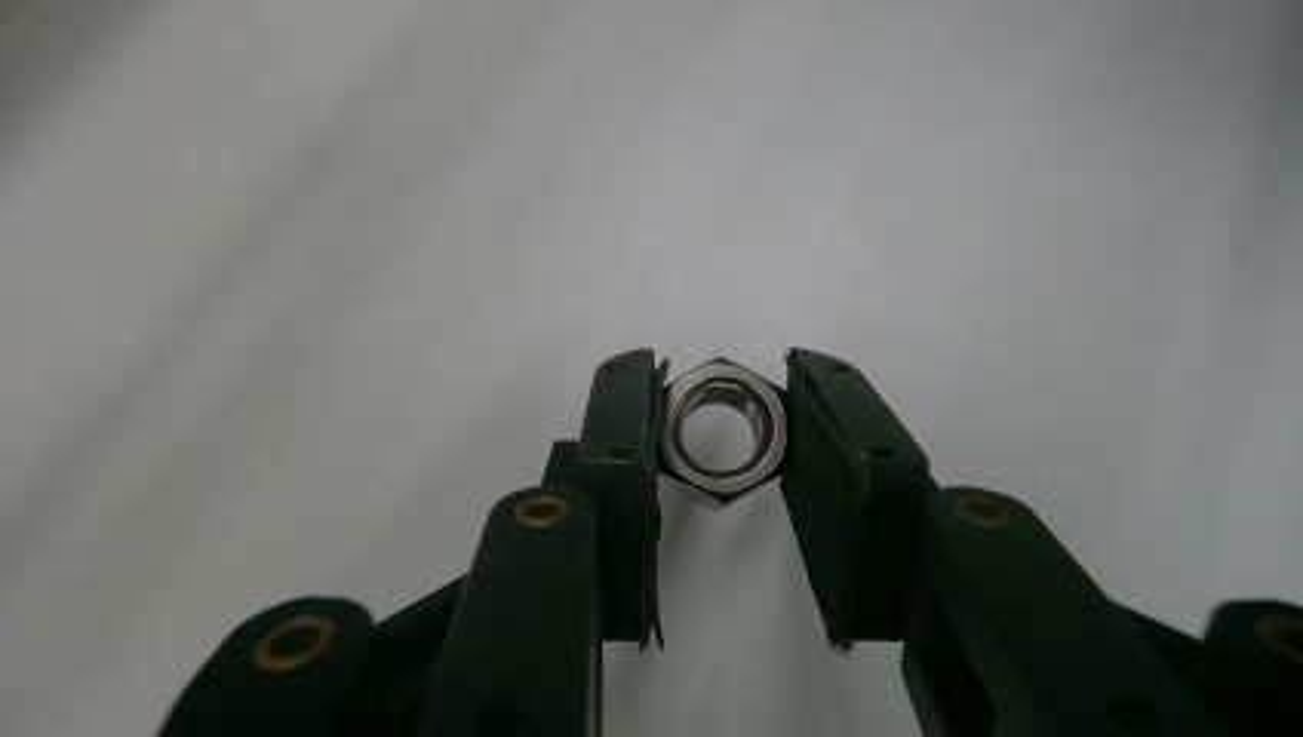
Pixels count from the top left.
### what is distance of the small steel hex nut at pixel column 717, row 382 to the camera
About 9.7 cm.

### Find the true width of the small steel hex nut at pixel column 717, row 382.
About 1.9 cm.

